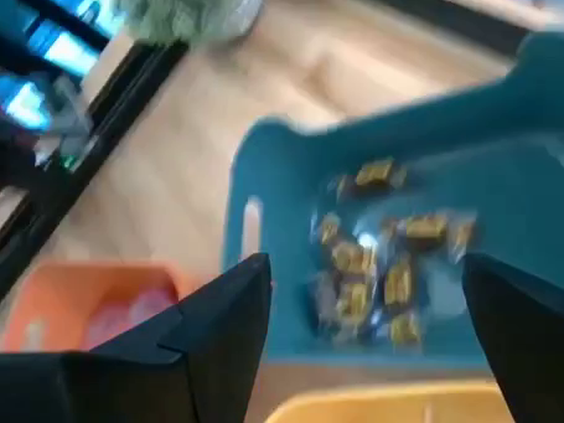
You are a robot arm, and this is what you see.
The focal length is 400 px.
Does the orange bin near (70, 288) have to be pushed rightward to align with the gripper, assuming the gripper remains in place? yep
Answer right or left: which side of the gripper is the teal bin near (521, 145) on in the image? right
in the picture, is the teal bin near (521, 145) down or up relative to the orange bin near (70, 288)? up
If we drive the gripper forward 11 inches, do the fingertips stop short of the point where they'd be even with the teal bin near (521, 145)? nope
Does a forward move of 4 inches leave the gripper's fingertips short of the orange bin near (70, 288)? yep
